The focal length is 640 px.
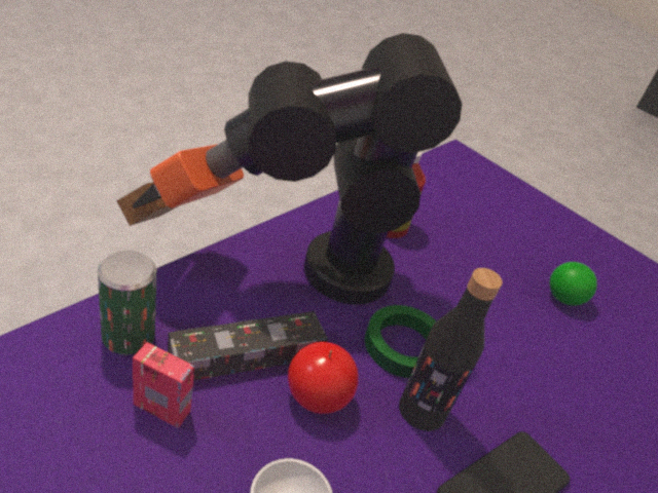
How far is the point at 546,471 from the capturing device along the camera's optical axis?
2.511 feet

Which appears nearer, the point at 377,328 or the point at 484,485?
the point at 484,485

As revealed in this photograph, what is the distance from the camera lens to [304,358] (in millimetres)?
741

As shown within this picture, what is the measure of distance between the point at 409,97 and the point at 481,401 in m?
0.398

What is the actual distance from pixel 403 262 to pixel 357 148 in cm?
26.2

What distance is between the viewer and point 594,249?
114.4 centimetres

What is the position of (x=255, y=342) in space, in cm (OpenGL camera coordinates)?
(-9.1, -11.8, -78.5)

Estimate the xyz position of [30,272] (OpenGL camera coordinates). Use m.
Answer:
(-0.803, -0.070, -1.676)

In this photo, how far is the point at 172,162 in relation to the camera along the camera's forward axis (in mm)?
746

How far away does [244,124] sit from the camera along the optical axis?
0.749 metres

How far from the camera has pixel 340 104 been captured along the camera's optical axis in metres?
0.733

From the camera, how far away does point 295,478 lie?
0.690 meters

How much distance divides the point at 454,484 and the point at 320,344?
0.216 metres

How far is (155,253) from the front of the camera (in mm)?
1826

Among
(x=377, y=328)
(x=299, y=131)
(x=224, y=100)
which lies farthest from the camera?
(x=224, y=100)

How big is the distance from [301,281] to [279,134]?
28.6 centimetres

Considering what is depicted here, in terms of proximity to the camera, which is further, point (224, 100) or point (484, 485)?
point (224, 100)

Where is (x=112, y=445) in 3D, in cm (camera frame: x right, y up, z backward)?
(-23.6, -21.7, -68.6)

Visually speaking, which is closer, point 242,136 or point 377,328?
point 242,136

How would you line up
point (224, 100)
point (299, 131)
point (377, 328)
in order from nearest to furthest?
point (299, 131), point (377, 328), point (224, 100)

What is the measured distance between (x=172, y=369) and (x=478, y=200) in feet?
2.336

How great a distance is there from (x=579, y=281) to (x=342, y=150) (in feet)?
1.352

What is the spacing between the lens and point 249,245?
975mm
